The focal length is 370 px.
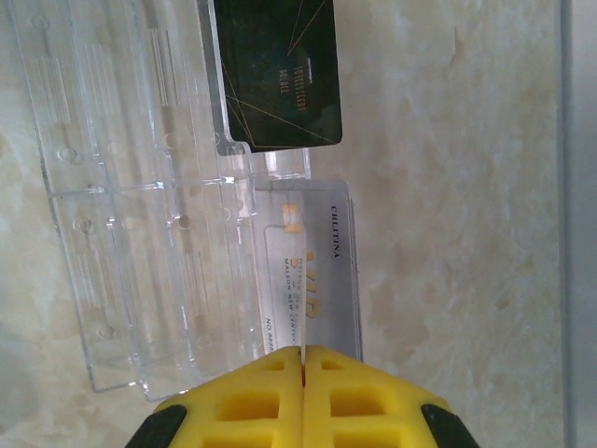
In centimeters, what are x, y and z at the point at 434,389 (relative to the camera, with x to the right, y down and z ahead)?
(11.8, 14.1, 31.8)

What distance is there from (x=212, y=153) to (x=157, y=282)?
8.2 centimetres

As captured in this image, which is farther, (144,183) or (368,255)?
(368,255)

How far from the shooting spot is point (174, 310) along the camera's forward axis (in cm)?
21.9

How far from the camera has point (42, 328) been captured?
19.3 cm

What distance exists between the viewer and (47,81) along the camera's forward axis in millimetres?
178

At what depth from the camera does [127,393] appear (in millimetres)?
215

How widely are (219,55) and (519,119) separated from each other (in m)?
0.284

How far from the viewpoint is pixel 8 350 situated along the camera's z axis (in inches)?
7.40

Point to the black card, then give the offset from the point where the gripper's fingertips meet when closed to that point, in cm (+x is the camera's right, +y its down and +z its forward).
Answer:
[280, 75], offset (-0.7, -8.9, 3.5)

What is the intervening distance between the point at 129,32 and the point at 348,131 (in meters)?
0.140

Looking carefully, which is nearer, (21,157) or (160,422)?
(160,422)

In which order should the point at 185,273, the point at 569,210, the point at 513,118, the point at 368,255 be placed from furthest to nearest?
the point at 569,210
the point at 513,118
the point at 368,255
the point at 185,273

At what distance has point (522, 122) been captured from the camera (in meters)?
0.315

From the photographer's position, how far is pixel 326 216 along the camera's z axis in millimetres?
129

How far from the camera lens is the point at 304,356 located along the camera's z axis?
0.272 feet

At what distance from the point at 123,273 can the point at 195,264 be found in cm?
4.0

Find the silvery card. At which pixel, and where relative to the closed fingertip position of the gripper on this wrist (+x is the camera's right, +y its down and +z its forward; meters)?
(312, 271), offset (0.005, -0.019, 0.043)

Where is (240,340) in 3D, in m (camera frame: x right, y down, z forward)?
(-0.038, 0.073, 0.239)
